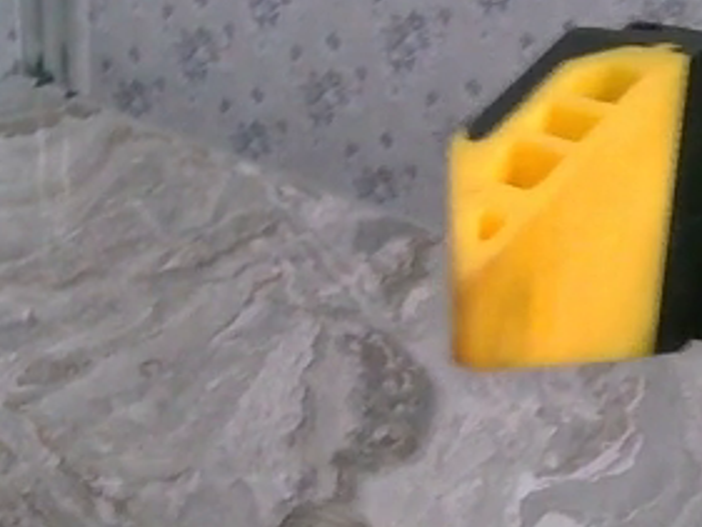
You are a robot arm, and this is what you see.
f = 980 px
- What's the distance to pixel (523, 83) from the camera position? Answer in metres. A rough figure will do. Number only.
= 0.17
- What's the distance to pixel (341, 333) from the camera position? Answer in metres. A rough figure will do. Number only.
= 0.60
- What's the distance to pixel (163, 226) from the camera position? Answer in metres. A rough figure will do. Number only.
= 0.66
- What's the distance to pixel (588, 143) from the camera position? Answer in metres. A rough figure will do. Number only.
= 0.15
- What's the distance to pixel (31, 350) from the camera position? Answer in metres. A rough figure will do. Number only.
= 0.54
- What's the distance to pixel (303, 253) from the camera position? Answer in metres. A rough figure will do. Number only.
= 0.66
